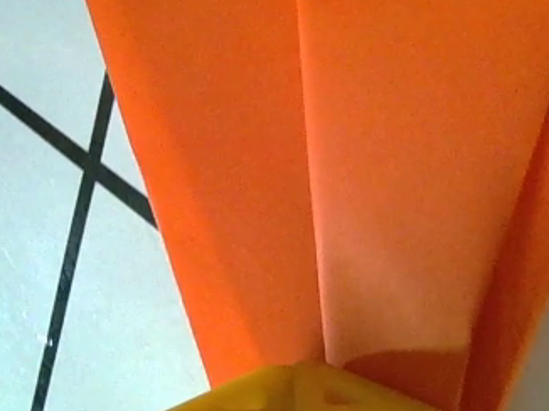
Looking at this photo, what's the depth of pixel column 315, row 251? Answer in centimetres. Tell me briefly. Roughly 9.0cm from the viewpoint.
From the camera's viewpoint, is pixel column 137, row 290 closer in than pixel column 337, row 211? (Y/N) N
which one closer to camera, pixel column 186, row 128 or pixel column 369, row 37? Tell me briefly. That would be pixel column 369, row 37.
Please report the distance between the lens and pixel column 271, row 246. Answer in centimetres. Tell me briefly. The camera is 9.5cm from pixel column 271, row 246.
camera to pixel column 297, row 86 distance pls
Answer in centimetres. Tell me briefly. Somewhere near 8.9cm.
